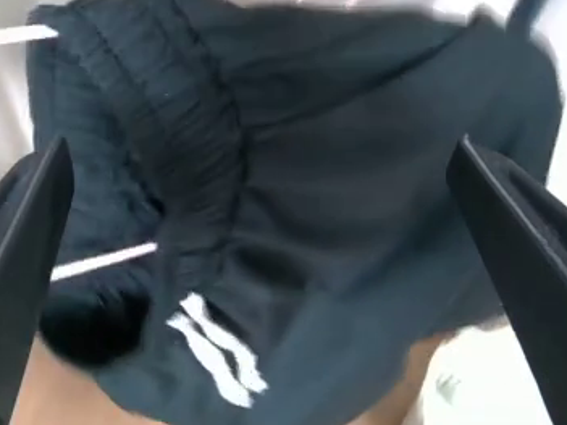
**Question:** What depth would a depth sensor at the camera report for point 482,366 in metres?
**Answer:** 1.20

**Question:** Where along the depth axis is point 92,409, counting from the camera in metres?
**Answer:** 1.22

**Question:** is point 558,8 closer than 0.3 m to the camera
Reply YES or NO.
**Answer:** NO

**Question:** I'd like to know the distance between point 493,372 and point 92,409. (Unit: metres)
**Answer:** 0.92

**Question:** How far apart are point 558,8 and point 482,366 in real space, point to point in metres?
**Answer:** 0.79

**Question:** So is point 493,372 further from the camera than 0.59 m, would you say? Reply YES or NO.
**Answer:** YES

